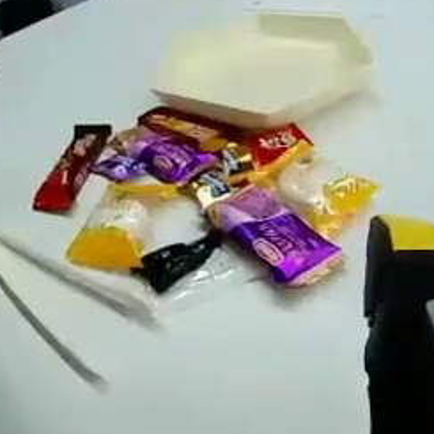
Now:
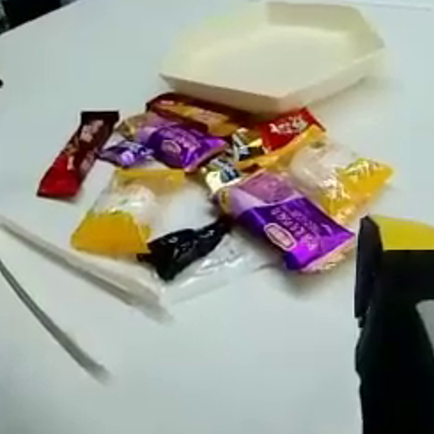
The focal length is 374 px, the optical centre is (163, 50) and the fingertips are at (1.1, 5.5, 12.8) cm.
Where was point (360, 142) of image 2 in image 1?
[347, 158]
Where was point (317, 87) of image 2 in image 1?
[307, 102]
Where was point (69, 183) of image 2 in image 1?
[64, 197]
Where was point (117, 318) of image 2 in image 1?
[112, 330]
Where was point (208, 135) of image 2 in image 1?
[198, 150]
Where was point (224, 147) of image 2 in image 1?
[214, 162]
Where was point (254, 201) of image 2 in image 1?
[243, 216]
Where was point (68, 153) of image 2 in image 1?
[62, 167]
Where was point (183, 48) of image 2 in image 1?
[174, 60]
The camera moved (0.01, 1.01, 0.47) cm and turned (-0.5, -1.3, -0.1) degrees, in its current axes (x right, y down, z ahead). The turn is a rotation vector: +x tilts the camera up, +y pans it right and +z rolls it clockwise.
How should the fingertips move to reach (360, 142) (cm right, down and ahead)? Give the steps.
Same point in image 1: (347, 158)
Lens distortion: too large to triangulate
Depth by eye ≈ 22.3 cm
Right of the camera ≈ 13.3 cm
Down from the camera ≈ 6.3 cm
Offset = (right, down, depth) − fingertips = (13.3, 6.3, 22.3) − (1.1, 5.5, 12.8) = (12.2, 0.8, 9.5) cm
Is that point where the fingertips would close? no
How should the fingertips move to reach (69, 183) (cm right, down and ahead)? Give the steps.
Same point in image 1: (64, 197)
Lens distortion: too large to triangulate
Depth by eye ≈ 24.4 cm
Right of the camera ≈ -6.5 cm
Down from the camera ≈ 9.3 cm
Offset = (right, down, depth) − fingertips = (-6.5, 9.3, 24.4) − (1.1, 5.5, 12.8) = (-7.6, 3.8, 11.6) cm
Is that point where the fingertips would close? no
